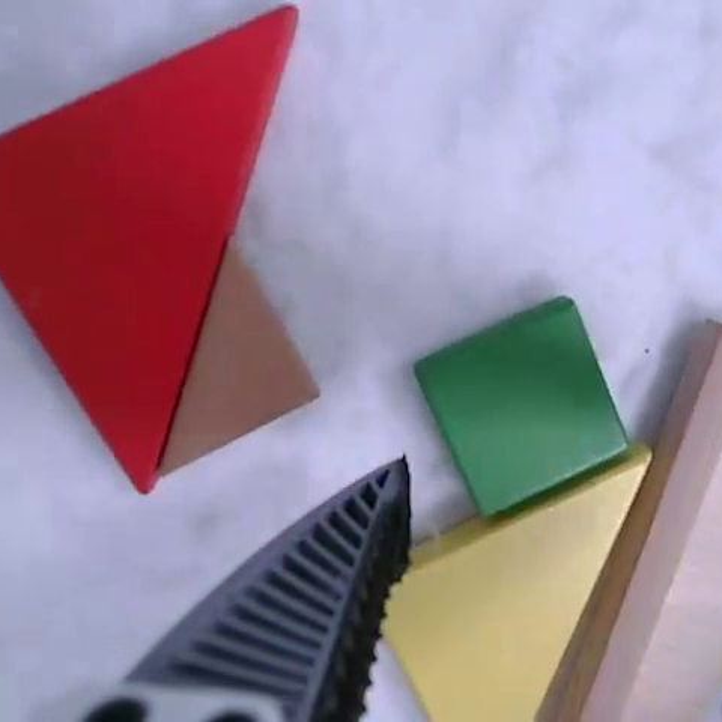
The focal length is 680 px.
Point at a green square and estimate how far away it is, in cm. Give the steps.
Pixel: (522, 403)
Endpoints: (490, 328), (561, 483)
Size in the image = √((561 − 490)² + (483 − 328)²) = 170 px
Real size ≈ 3.6 cm
Depth = focal length × real size ÷ size in the image = 680 × 3.6 ÷ 170 = 14.4 cm
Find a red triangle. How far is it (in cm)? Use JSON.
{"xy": [122, 226], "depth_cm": 11.9}
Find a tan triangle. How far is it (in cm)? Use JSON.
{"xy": [242, 369], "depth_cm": 12.8}
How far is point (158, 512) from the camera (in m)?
0.139
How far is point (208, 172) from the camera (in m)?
0.120
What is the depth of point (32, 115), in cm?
12.3
